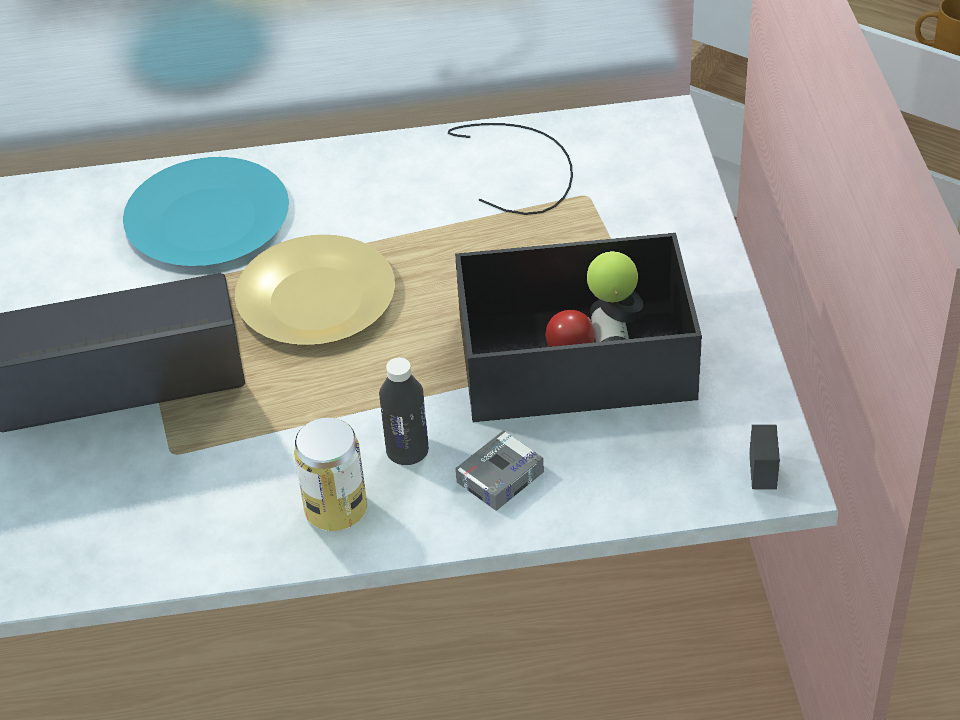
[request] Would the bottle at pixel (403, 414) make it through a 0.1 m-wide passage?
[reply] yes
